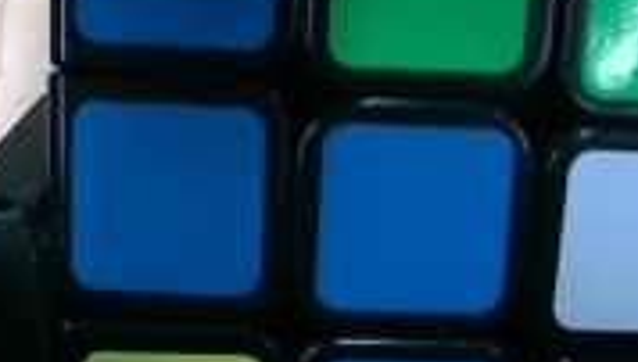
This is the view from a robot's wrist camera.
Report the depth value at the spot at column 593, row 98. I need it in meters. It's 0.068 meters away.
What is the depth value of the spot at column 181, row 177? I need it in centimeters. Depth: 6.9 centimeters.
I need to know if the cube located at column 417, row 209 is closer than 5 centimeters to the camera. No
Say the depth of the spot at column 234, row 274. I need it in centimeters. The camera is 7.0 centimeters from the spot at column 234, row 274.
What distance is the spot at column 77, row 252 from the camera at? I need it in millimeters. Maybe 70 millimeters.
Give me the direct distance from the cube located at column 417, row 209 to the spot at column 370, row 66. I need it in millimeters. Roughly 13 millimeters in a straight line.
